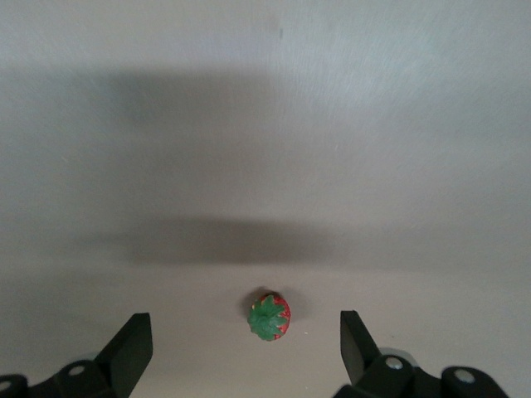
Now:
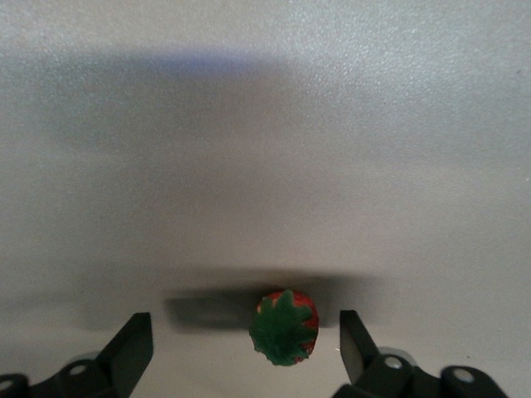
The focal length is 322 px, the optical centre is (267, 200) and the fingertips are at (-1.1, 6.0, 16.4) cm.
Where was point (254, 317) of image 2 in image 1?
[250, 311]
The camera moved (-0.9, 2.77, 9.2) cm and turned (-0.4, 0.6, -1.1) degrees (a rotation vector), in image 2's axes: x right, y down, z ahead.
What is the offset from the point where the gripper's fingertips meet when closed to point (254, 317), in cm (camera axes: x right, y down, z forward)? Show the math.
In image 1: (250, 311)
Lens distortion: small
With the camera's turn undone = (250, 311) rotated by (0.4, -0.6, 1.1) degrees = (245, 308)
Parallax in x = 245 - 254 = -9 px, too small to triangulate
Estimated depth ≈ 14.3 cm
Right of the camera = (x - centre x) × depth / focal length = (254 - 267) × 14.3 / 322 = -0.6 cm
Down from the camera = (y - centre y) × depth / focal length = (317 - 200) × 14.3 / 322 = 5.2 cm
From the fingertips = (right, down, depth) - fingertips = (-0.6, 5.2, 14.3) - (-1.1, 6.0, 16.4) = (0.5, -0.8, -2.1) cm
Is that point where the fingertips would close? yes
